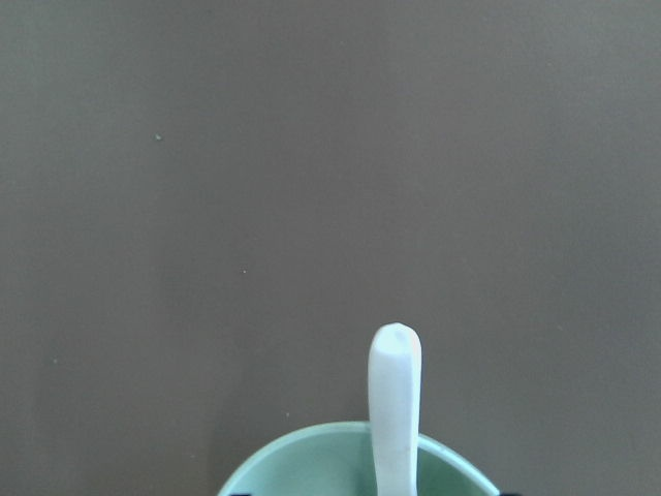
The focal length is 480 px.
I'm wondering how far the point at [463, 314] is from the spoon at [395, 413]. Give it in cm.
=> about 5.4 cm
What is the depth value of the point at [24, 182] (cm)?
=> about 30.0 cm
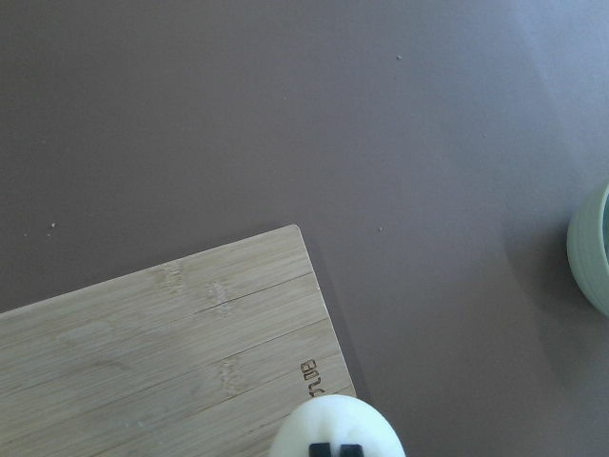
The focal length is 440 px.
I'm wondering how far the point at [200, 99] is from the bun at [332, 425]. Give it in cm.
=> about 23.1 cm
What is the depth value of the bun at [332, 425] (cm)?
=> about 15.6 cm
